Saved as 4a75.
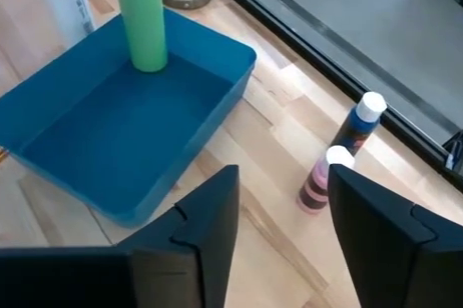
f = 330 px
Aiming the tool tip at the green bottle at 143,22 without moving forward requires 15 cm left and 3 cm up.
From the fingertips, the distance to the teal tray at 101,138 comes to 34 cm.
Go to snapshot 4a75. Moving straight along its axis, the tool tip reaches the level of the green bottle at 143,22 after 31 cm.
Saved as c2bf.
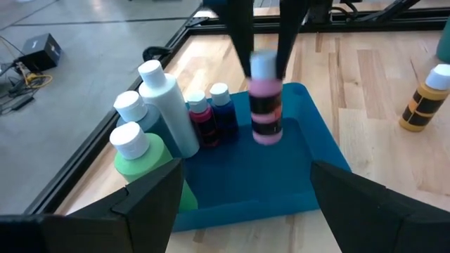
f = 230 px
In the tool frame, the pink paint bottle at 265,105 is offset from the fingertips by 3 cm right, 0 cm up and 12 cm forward.
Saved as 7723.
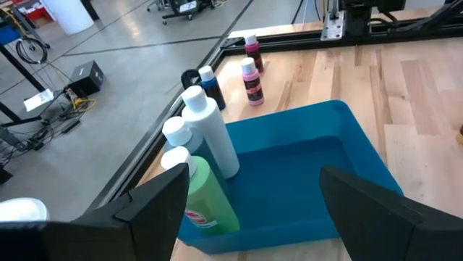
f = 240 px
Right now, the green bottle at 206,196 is 14 cm from the gripper tips.
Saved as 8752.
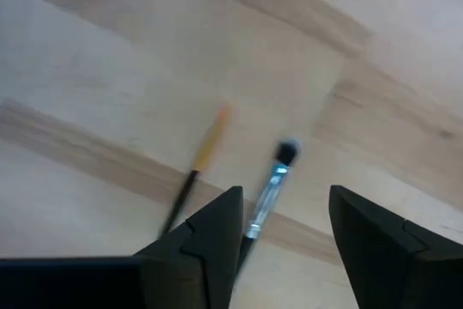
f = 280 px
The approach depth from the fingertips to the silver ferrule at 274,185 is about 3 cm.
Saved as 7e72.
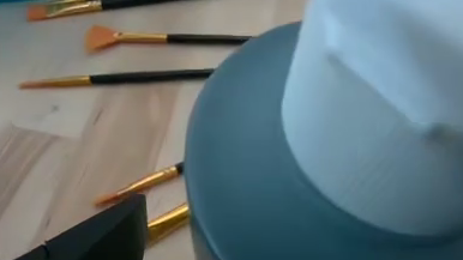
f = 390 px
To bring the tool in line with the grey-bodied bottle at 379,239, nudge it right.
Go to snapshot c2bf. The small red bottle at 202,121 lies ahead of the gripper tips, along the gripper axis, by 22 cm.
